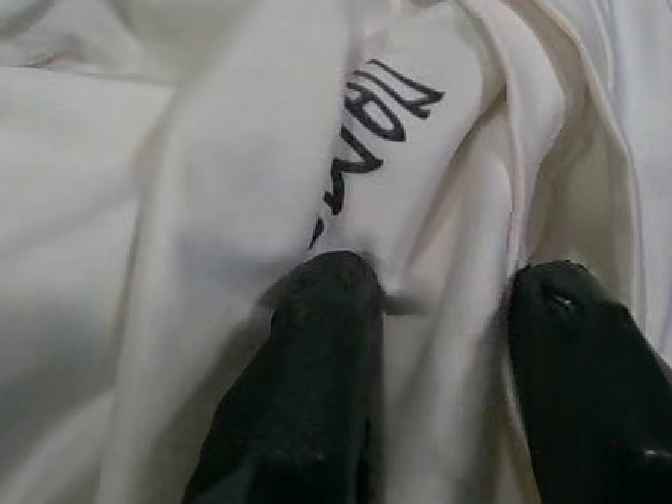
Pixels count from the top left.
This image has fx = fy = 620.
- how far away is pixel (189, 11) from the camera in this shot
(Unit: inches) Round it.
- approx. 5 inches
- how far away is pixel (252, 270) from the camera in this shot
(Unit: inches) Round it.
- approx. 4 inches
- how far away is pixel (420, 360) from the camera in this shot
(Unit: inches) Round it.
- approx. 4 inches
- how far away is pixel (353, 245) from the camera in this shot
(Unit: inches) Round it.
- approx. 4 inches
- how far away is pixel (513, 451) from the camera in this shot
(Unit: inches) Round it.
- approx. 3 inches
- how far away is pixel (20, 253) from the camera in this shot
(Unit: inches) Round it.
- approx. 3 inches
